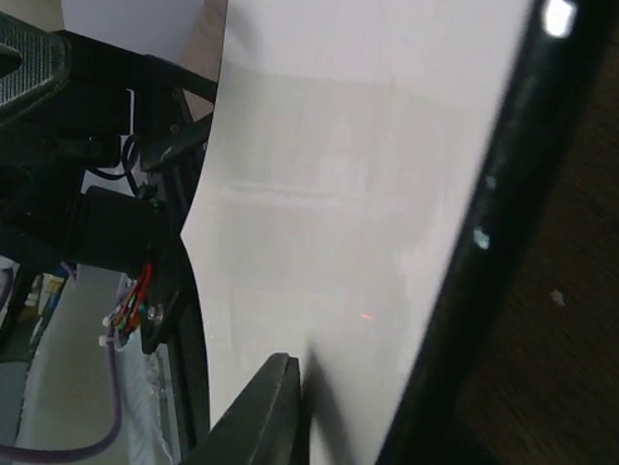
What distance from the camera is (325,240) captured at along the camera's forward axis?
0.12 metres

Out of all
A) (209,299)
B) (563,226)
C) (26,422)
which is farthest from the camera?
(26,422)

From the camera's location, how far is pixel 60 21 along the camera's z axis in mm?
254

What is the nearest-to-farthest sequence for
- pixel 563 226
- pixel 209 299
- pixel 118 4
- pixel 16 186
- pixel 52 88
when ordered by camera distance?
1. pixel 563 226
2. pixel 52 88
3. pixel 209 299
4. pixel 16 186
5. pixel 118 4

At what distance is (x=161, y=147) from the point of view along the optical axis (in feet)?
0.90

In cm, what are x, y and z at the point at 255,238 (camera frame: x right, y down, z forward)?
(-1.8, 0.2, 16.9)

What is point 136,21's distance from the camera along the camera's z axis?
59.8 cm

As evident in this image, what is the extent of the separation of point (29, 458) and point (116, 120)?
20.3cm

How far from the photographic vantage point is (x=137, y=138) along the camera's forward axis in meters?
0.29

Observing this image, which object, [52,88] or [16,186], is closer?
[52,88]

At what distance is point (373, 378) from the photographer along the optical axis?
0.08m

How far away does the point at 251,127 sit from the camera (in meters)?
0.18

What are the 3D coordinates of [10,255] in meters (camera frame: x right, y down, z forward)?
(-0.213, 0.016, 0.358)

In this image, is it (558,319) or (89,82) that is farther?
(89,82)

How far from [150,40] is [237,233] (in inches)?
20.53

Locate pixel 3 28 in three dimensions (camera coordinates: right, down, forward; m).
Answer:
(-0.106, -0.071, 0.170)

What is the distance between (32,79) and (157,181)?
0.29 metres

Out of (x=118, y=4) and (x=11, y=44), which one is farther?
(x=118, y=4)

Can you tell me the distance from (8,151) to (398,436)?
22.7 cm

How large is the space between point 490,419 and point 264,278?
0.08 m

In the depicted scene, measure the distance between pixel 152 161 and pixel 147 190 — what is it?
0.18m

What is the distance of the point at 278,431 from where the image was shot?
0.07 metres

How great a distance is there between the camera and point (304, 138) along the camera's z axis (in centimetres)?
13.3
